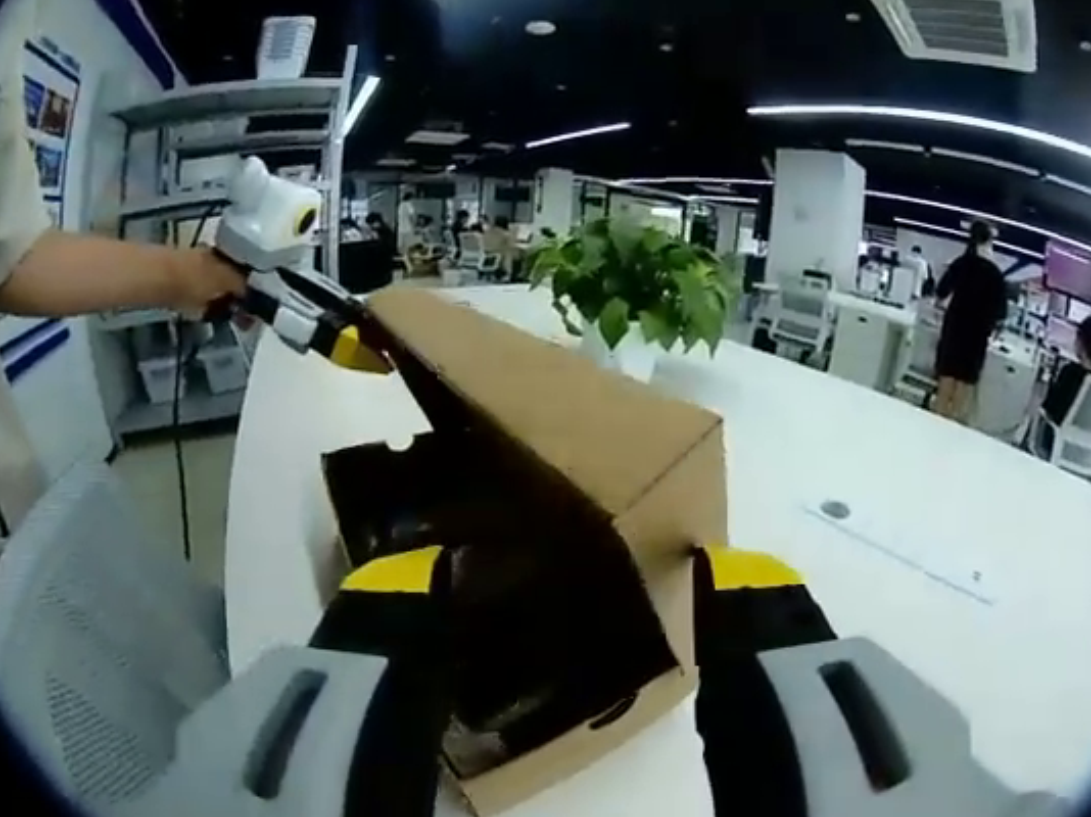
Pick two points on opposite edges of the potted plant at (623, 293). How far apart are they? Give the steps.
Real span: about 34.8 cm
Edges: (534, 257), (721, 333)
Apparent span = sqrt((721 - 534)^2 + (333 - 257)^2) = 202 px
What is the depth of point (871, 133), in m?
3.49
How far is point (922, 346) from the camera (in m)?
2.20
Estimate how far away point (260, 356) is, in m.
0.80
